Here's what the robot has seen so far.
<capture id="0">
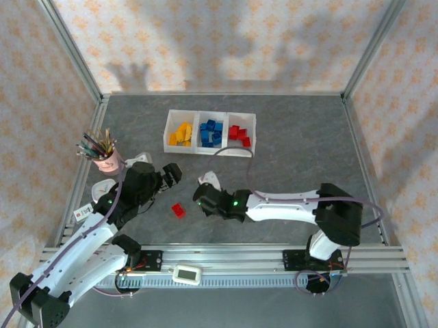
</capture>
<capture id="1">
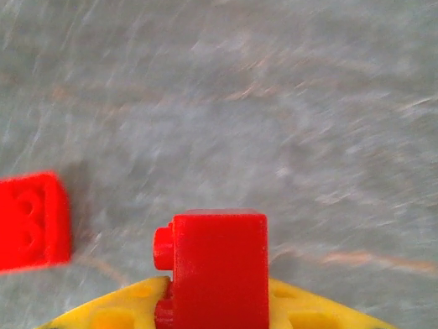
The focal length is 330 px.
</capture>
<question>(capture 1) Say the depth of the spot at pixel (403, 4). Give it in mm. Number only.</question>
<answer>200</answer>
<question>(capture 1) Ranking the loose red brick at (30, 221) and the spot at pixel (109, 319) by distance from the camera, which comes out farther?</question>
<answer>loose red brick at (30, 221)</answer>
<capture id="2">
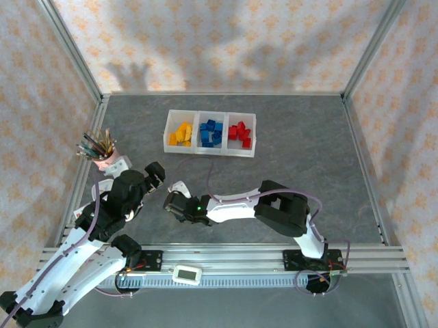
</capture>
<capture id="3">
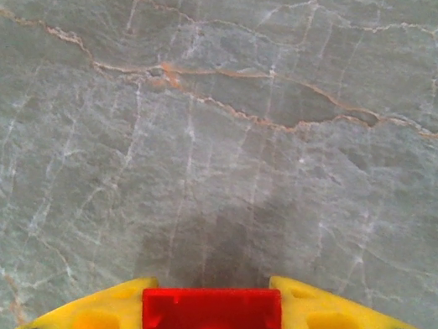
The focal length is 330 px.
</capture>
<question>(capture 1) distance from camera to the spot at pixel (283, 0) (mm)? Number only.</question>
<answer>210</answer>
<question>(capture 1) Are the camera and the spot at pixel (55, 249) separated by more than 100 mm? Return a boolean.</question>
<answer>True</answer>
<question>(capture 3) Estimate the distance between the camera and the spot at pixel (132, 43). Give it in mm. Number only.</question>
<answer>116</answer>
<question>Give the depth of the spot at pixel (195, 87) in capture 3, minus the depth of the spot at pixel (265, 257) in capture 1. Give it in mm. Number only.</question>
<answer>48</answer>
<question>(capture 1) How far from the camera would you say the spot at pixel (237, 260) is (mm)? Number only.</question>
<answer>63</answer>
